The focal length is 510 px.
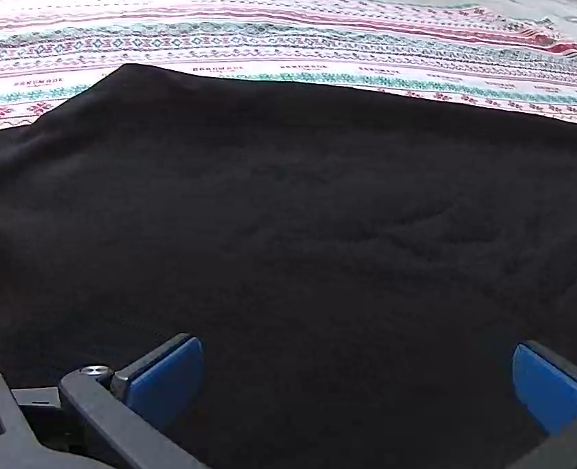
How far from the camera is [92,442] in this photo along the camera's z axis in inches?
3.22

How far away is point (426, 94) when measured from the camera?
15.54 inches

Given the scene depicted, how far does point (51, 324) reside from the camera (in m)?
0.174

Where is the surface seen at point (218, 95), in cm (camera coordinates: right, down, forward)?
(-4.3, -8.3, 29.9)

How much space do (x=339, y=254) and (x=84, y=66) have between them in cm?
26.9

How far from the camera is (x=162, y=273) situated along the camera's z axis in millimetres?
201

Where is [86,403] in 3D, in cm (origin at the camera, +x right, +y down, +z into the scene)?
(-3.8, 3.1, 8.6)

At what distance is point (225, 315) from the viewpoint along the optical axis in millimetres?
191

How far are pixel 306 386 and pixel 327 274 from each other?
0.056m

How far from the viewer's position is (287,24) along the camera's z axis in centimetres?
49.1

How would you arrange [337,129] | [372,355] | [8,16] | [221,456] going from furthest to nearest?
[8,16] → [337,129] → [372,355] → [221,456]

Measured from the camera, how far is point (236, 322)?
0.621 ft

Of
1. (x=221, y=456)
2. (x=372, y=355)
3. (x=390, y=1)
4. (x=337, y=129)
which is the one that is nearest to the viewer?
(x=221, y=456)

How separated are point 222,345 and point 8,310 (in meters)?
0.084

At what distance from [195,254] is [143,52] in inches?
10.13

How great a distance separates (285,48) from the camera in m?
0.434

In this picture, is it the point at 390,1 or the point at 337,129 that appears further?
the point at 390,1

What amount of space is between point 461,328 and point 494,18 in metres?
0.643

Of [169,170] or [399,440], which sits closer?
[399,440]

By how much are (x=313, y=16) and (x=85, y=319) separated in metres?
0.465

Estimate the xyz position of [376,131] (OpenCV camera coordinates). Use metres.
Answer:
(0.053, -0.063, 0.308)

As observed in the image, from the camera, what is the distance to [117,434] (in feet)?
0.255
